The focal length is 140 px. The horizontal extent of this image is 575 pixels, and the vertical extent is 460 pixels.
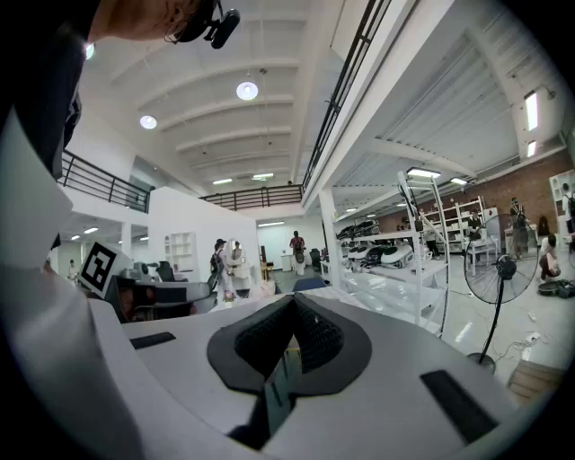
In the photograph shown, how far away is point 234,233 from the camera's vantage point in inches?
146.14

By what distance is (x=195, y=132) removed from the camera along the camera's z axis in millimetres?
4473

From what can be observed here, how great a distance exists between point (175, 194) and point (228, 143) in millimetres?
3629

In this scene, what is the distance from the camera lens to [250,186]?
336.97 inches

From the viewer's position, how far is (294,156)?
640.5 centimetres

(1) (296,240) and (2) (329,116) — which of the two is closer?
(2) (329,116)

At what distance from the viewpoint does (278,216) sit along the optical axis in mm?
5509

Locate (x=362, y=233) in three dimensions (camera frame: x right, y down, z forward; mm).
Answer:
(1124, 70, 2001)

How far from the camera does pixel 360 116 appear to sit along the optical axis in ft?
4.039

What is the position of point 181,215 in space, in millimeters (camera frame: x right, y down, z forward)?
(-3450, -425, 3544)

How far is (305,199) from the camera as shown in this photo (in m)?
4.837

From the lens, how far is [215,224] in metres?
3.694

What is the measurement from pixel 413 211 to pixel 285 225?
5647 millimetres

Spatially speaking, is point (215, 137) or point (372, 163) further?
point (215, 137)

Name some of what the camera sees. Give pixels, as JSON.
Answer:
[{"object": "pedestal fan", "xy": [496, 270]}]

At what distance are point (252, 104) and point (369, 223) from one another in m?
5.682

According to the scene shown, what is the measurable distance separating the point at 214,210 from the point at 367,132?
4.099 m

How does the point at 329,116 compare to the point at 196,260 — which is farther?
the point at 196,260
